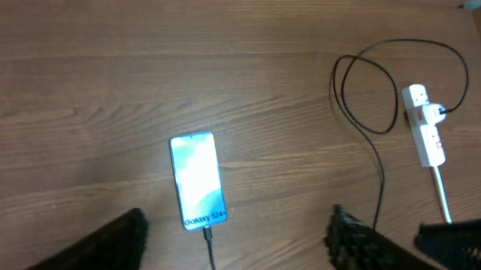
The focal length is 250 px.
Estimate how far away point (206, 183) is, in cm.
42.2
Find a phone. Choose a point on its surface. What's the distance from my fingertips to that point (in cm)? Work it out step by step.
Where the fingertips would meet: at (238, 221), depth ≈ 9.5 cm
Phone: at (192, 146), depth ≈ 42.5 cm
Forward = object depth - fingertip depth = 42.5 - 9.5 = 33.0 cm
Right of the fingertips ≈ -8.3 cm
Down from the fingertips ≈ -1.4 cm
Total distance = sqrt(forward^2 + right^2 + down^2) = sqrt(33.0^2 + (-8.3)^2 + (-1.4)^2) = 34.1 cm
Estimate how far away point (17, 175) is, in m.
0.347
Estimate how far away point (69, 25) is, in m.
0.402
